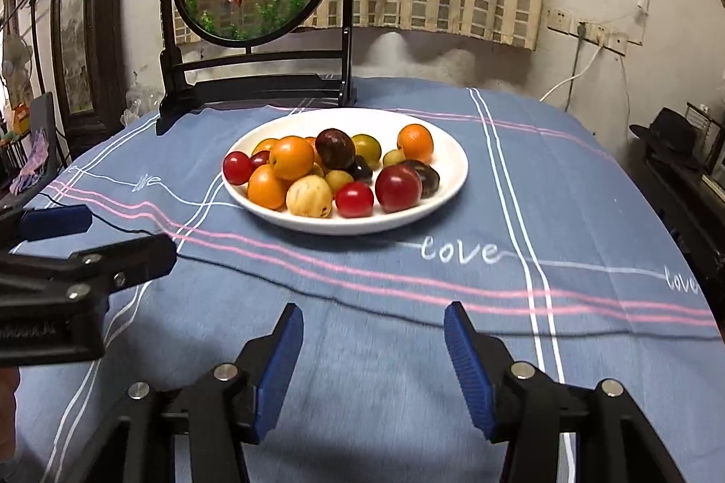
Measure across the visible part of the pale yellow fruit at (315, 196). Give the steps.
Real span ≈ 3.8 cm
Opposite edges: (286, 193), (332, 198)
Apparent span = √((332 - 286)² + (198 - 193)²) = 46 px
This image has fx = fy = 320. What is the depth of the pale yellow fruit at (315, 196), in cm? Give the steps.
Distance from the camera = focal length × real span / apparent span = 320 × 3.8 / 46 = 26.4 cm
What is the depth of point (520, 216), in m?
0.287
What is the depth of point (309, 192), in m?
0.253
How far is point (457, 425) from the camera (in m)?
0.151
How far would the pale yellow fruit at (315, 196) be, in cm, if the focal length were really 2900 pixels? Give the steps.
Distance from the camera = focal length × real span / apparent span = 2900 × 3.8 / 46 = 239.6 cm
